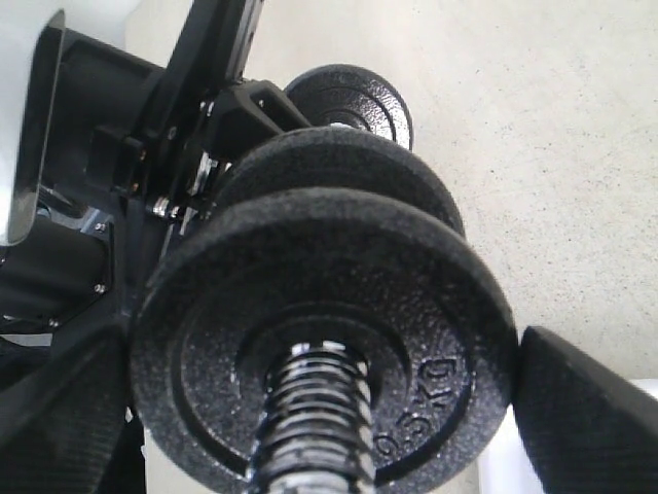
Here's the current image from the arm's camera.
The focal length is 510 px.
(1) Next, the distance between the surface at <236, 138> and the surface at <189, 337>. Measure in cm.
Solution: 9.1 centimetres or so.
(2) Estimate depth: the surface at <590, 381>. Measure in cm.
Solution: Depth: 8.3 centimetres.
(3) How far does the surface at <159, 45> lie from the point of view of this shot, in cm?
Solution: Maybe 65.3 centimetres.
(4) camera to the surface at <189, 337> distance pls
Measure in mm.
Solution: Approximately 96 millimetres.
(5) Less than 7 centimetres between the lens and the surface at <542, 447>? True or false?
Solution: false
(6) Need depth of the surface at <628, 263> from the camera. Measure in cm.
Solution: The surface at <628, 263> sits about 25.0 centimetres away.
